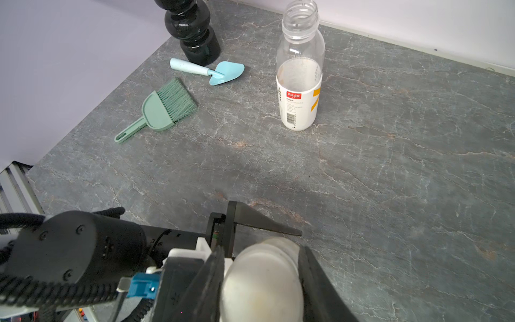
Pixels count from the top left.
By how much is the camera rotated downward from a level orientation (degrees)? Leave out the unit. 64
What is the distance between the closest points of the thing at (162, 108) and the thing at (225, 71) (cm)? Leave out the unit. 1.9
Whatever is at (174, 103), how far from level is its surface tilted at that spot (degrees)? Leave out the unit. 4
